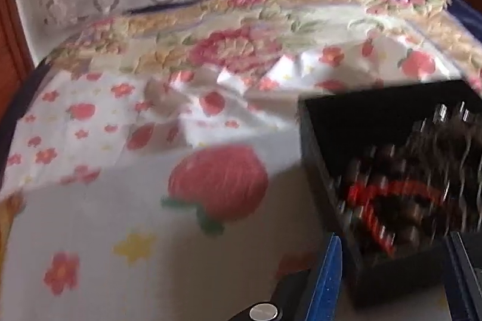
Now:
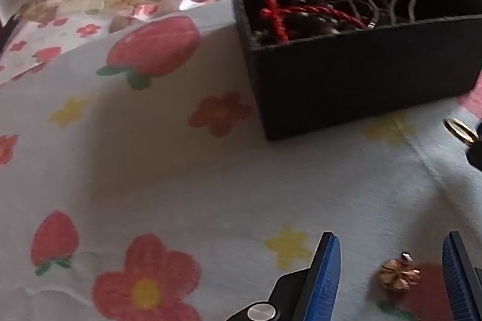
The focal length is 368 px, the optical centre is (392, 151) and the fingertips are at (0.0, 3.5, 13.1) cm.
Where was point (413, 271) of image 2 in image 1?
out of view
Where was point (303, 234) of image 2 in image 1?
out of view
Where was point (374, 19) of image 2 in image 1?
[445, 179]
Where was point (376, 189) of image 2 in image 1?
out of view
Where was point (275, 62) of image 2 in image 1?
[377, 273]
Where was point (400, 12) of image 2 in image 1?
[469, 169]
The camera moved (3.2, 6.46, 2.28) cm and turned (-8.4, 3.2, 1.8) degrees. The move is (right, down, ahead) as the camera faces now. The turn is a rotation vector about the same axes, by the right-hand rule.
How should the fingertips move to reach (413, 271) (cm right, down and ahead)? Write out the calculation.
Match in image 1: out of view, so can't triangulate
Depth ~ 14.0 cm
Right of the camera = (x - centre x) * depth / focal length = (413 - 392) * 14.0 / 368 = 0.8 cm
Down from the camera = (y - centre y) * depth / focal length = (271 - 151) * 14.0 / 368 = 4.6 cm
Offset = (right, down, depth) - fingertips = (0.8, 4.6, 14.0) - (0.0, 3.5, 13.1) = (0.8, 1.1, 0.9) cm
Would the fingertips close on that exact spot? maybe
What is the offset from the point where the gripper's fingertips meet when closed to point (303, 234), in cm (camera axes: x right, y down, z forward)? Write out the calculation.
Match in image 1: out of view, so can't triangulate
Depth ~ 14.7 cm
Right of the camera ~ -3.7 cm
Down from the camera ~ 3.4 cm
Offset = (right, down, depth) - fingertips = (-3.7, 3.4, 14.7) - (0.0, 3.5, 13.1) = (-3.7, -0.1, 1.6) cm
Would the fingertips close on that exact spot? no
